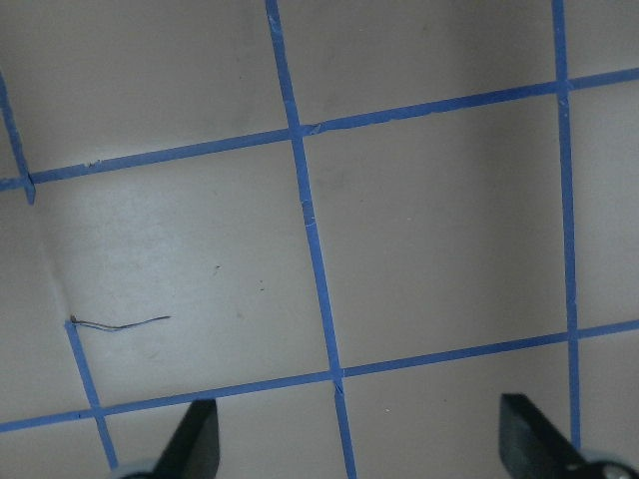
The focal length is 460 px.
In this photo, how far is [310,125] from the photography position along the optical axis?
0.413m

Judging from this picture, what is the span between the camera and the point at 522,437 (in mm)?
128

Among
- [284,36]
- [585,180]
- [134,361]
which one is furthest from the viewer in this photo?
[134,361]

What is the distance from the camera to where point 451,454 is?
49.6cm

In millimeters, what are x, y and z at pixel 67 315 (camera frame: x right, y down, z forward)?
(-251, 78, 448)

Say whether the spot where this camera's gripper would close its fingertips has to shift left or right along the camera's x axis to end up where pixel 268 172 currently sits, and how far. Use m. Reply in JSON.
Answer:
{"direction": "left", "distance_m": 0.063}

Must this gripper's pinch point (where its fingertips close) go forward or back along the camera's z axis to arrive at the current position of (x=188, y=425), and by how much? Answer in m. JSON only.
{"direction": "back", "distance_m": 0.034}

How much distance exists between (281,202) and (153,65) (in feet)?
0.528

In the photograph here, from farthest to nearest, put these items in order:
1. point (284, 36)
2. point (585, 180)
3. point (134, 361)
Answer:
point (134, 361)
point (585, 180)
point (284, 36)

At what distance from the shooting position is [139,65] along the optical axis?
39.7 centimetres

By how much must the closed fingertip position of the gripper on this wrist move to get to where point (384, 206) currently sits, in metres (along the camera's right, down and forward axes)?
(0.045, -0.088, 0.272)

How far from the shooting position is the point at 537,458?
12.0cm

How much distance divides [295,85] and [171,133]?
118 mm

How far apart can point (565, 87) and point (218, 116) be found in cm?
31.0

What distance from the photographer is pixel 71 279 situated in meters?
0.440

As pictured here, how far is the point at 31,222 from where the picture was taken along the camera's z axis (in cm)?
42.6

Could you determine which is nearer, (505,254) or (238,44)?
(238,44)

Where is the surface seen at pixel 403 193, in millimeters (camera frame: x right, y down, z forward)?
(73, -40, 429)

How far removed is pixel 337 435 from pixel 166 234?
273 millimetres

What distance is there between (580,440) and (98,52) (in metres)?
0.613

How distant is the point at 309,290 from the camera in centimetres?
44.9

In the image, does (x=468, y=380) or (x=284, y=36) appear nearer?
(x=284, y=36)

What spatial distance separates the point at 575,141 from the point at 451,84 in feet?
0.418

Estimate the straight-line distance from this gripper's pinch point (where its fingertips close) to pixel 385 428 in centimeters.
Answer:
36.0

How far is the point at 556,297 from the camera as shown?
1.499 feet

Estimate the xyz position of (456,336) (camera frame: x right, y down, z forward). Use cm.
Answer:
(13.2, 10.1, 46.4)

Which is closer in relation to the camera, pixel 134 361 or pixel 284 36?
pixel 284 36
